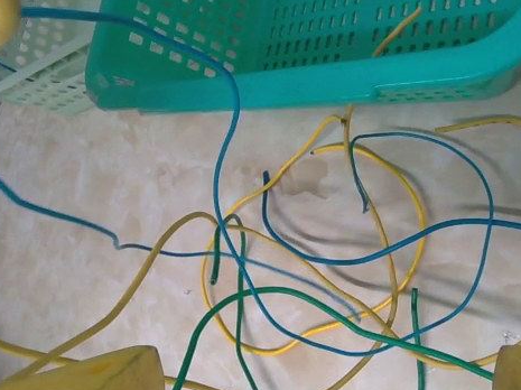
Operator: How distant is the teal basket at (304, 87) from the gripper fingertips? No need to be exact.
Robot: My estimate: 12cm.
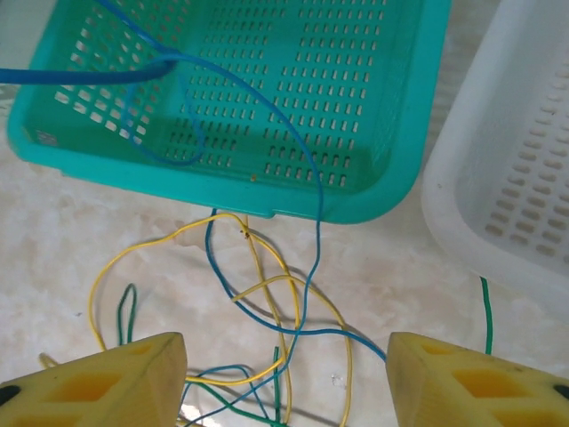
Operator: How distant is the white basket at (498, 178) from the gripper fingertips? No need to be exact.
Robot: My estimate: 21cm.
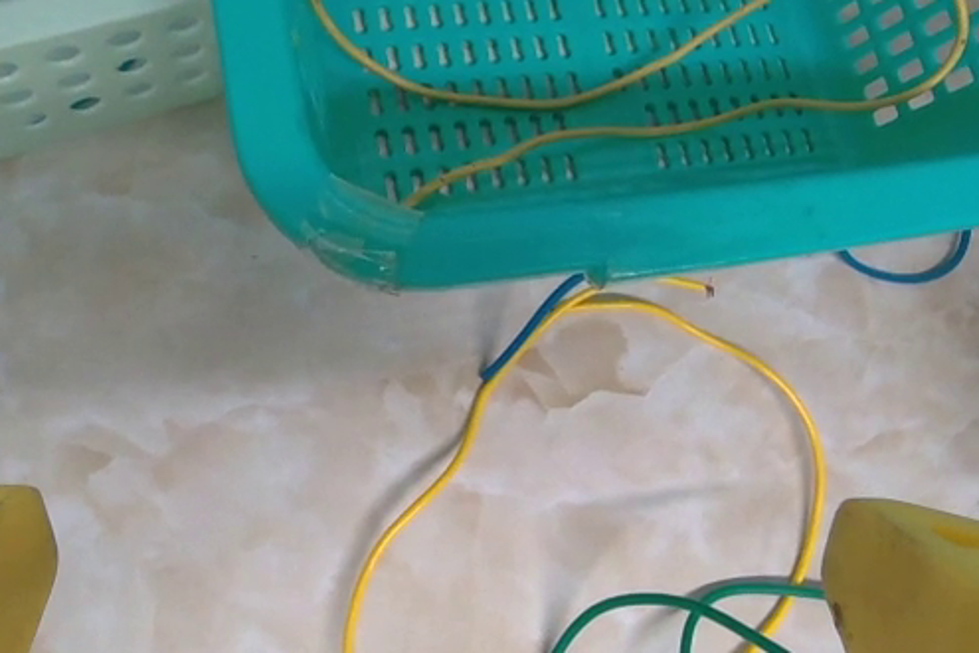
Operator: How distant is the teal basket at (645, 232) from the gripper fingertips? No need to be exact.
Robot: My estimate: 8cm.
